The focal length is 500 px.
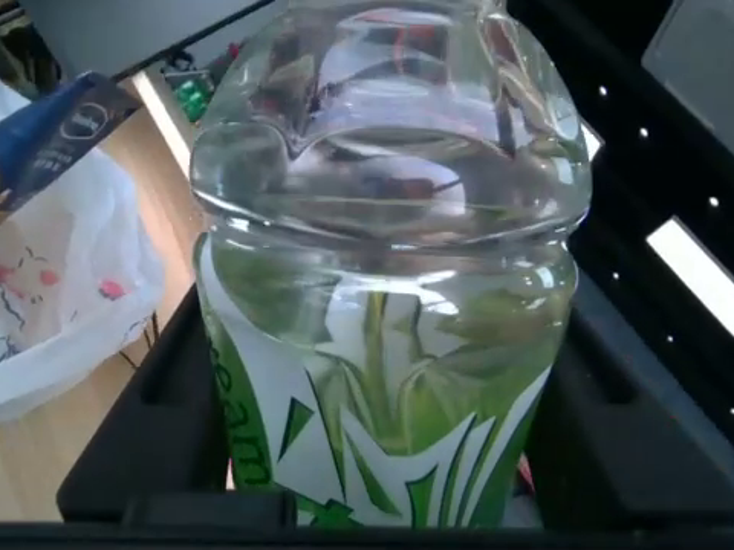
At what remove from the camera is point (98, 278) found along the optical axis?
1.320 feet

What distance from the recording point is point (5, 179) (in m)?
0.294

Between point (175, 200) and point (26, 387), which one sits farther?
point (175, 200)

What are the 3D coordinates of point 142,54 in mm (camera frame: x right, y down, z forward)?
(-268, -265, 579)

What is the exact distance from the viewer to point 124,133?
0.688m

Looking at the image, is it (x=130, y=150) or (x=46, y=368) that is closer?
(x=46, y=368)

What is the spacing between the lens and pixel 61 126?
0.298 m

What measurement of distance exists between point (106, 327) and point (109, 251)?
9.5cm

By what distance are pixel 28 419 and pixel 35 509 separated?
68 millimetres

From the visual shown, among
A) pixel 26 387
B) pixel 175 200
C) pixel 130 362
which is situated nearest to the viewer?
pixel 26 387

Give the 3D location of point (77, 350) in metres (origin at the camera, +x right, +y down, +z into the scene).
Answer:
(-0.183, 0.048, 0.303)

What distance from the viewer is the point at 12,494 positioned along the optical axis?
29.0 cm

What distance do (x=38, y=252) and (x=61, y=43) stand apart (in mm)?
332

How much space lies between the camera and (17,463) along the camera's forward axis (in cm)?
30.6

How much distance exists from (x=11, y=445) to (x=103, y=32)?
491mm

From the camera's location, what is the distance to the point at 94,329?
0.318m

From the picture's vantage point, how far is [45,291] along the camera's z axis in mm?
397

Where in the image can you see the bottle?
(381, 320)
